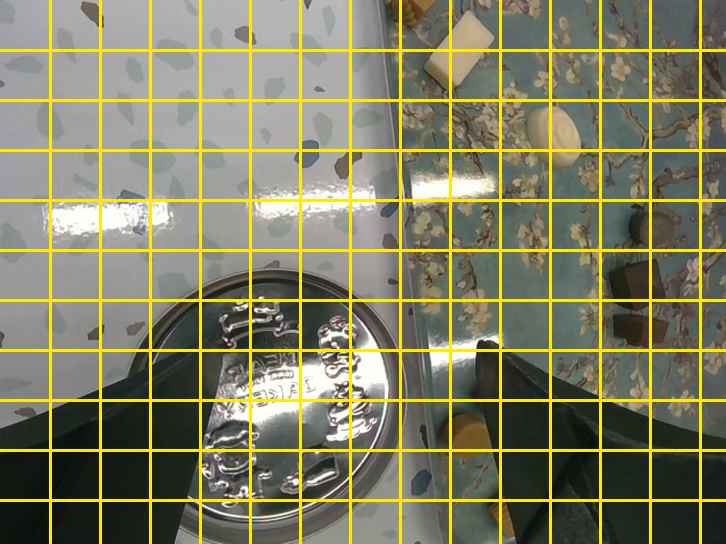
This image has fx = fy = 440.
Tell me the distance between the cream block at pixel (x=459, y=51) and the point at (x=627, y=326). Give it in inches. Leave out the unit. 7.6
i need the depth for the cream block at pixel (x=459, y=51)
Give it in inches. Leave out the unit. 9.1
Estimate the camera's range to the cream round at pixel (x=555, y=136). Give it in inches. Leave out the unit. 9.9
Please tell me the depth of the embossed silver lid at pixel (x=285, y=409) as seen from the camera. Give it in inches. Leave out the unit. 9.1
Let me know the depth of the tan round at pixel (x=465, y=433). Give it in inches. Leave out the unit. 9.4
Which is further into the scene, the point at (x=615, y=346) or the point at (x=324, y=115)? point at (x=615, y=346)
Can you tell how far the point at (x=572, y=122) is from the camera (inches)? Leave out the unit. 10.1
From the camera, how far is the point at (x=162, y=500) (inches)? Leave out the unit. 4.2
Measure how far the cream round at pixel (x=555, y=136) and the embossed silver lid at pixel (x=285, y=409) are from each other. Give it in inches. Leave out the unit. 8.4
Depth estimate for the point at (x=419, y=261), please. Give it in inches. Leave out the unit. 9.7
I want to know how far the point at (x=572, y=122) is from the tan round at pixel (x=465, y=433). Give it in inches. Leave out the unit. 7.4
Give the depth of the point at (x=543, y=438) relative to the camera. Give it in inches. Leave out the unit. 3.7
